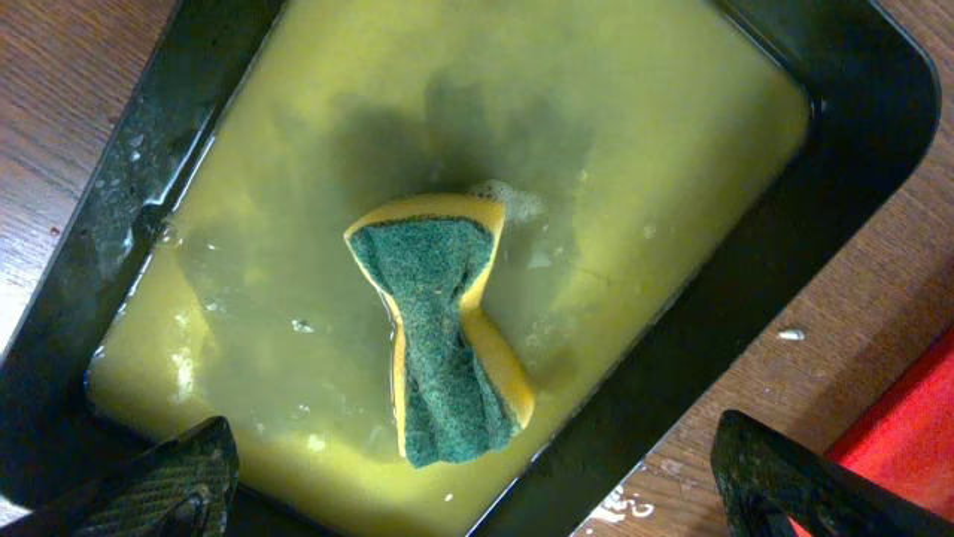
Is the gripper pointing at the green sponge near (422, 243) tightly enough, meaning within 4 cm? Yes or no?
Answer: Yes.
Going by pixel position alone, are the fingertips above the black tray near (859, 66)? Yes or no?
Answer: No.
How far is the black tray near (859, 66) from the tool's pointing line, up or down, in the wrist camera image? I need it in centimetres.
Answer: Up by 6.4 cm.
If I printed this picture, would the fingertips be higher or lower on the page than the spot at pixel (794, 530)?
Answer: Higher.
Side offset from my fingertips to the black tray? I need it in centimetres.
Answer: Right by 11.5 cm.
